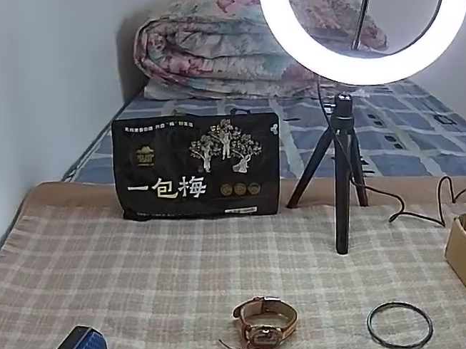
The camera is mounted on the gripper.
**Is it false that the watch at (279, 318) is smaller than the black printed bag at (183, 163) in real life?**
no

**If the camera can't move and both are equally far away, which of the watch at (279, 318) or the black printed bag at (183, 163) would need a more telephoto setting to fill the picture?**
the watch

